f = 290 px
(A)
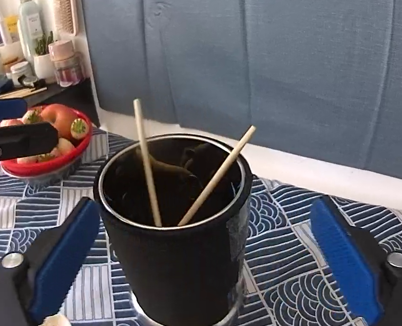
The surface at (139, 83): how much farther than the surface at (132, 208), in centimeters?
32.0 cm
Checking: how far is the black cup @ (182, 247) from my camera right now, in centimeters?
16.2 cm
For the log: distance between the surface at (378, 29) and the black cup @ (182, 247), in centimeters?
33.5 cm
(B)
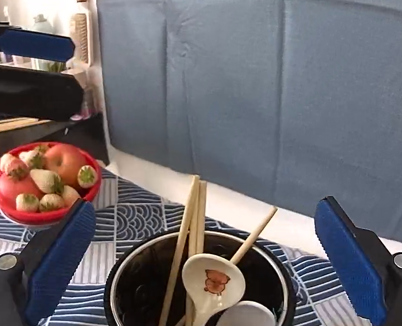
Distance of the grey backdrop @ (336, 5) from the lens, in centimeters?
27.1 cm
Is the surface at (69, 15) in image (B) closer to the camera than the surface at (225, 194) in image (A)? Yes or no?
No
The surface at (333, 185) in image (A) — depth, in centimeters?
40.4 cm
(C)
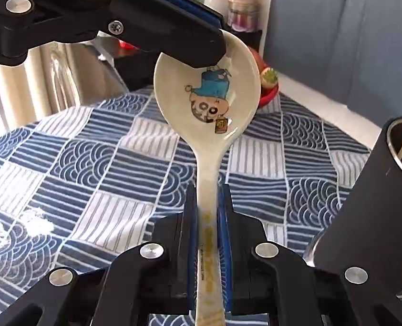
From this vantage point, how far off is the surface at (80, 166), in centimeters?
35.5 cm
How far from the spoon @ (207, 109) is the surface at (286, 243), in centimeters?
22.4 cm
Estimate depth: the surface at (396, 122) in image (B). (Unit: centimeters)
28.9 cm
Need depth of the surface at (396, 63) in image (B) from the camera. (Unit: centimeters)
26.1 cm
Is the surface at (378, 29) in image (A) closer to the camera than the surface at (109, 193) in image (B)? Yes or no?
Yes
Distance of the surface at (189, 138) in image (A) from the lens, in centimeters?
23.1 cm
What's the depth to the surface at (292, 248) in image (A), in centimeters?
32.4 cm
